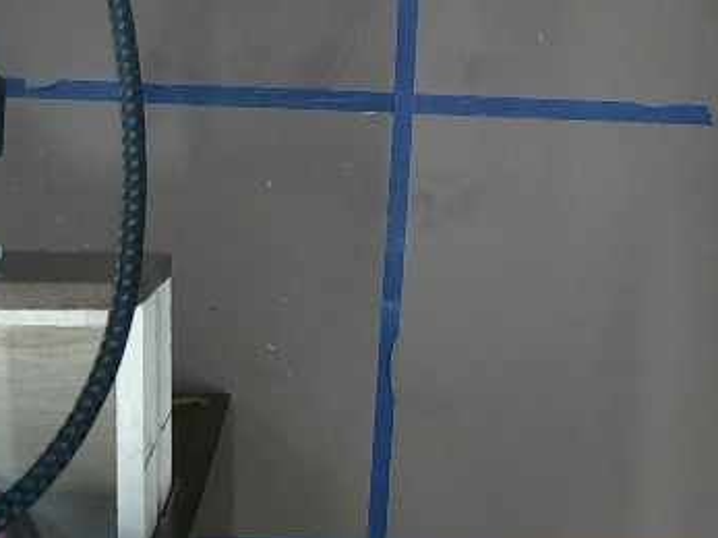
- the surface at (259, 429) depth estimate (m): 0.51
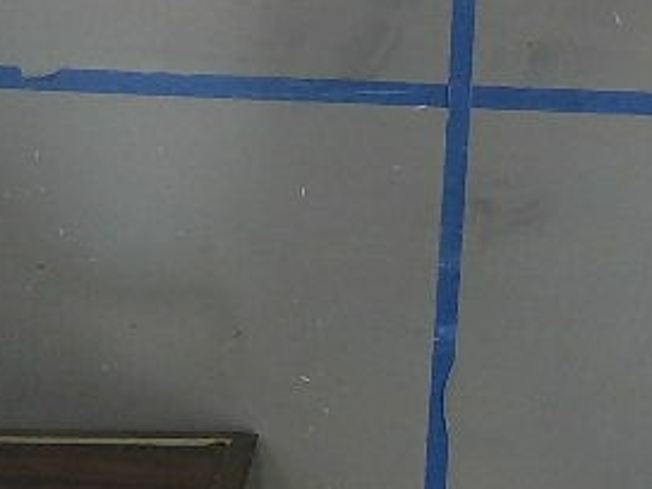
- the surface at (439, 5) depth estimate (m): 0.47
